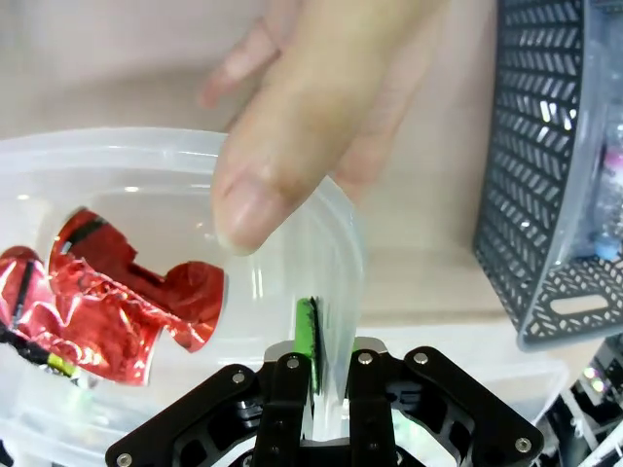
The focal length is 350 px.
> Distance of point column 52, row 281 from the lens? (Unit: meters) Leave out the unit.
0.152
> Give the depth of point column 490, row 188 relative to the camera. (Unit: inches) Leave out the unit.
11.2
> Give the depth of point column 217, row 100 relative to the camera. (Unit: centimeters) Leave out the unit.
25.9
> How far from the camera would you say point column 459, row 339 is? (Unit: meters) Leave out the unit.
0.388
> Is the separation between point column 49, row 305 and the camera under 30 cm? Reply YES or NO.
YES
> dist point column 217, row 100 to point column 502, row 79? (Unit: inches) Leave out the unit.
9.2
